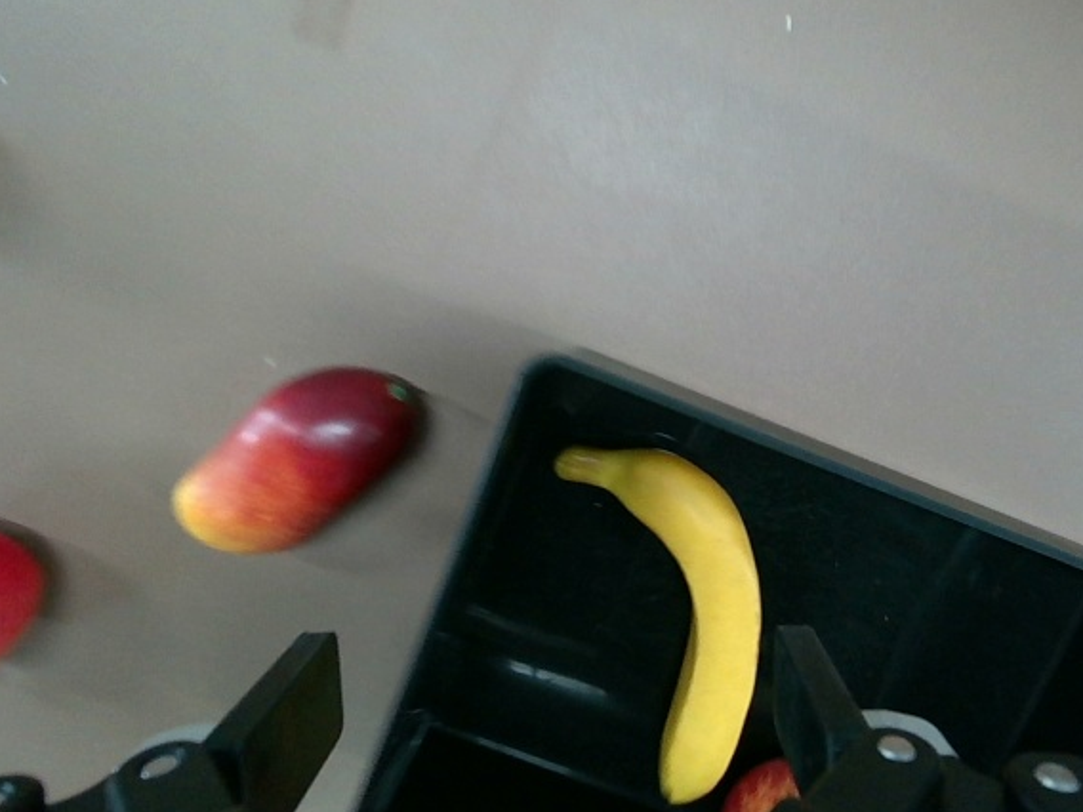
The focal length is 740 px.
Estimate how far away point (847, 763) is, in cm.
10.2
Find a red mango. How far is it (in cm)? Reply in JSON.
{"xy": [300, 454], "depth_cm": 31.9}
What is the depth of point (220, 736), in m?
0.115
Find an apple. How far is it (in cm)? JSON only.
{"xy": [765, 790], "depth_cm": 36.3}
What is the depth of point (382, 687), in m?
0.396
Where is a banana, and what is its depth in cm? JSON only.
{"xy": [712, 612], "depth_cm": 34.7}
